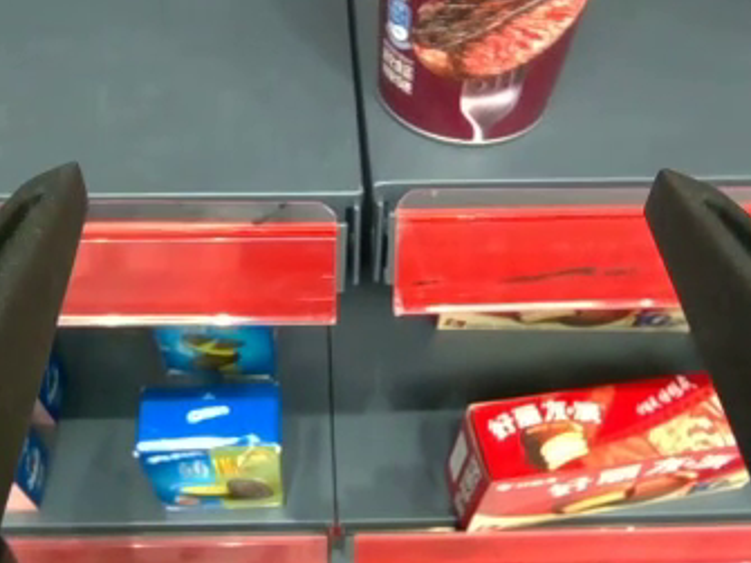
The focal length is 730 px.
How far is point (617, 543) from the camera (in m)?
0.545
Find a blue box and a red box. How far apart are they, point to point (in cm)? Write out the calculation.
Blue box: at (205, 449), depth ≈ 45.6 cm
Red box: at (570, 451), depth ≈ 47.4 cm
Gap across the image ≈ 23.5 cm
Depth gap = 47.4 − 45.6 = 1.8 cm
Distance = √(gap across the image² + depth gap²) = √(23.5² + 1.8²) = 23.6 cm
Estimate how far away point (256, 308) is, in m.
0.250
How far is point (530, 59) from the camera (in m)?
0.227
